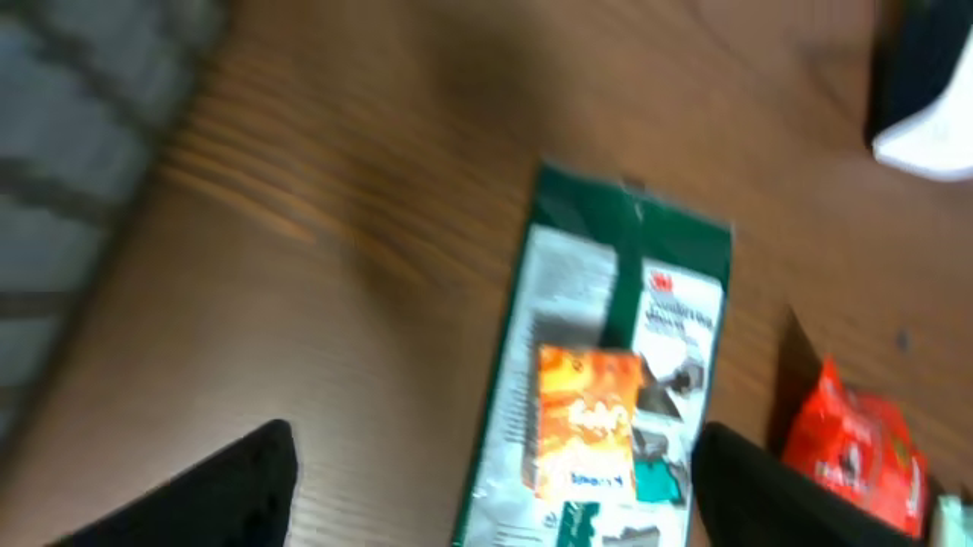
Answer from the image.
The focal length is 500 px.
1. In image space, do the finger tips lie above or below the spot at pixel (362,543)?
In the image, the finger tips are above the spot at pixel (362,543).
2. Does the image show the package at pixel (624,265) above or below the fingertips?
The package at pixel (624,265) appears above the fingertips in the image.
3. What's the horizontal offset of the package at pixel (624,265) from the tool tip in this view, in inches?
3.1 inches to the right or so.
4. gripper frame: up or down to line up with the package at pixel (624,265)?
It's down.
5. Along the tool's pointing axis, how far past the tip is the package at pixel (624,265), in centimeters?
19.0 centimeters more.
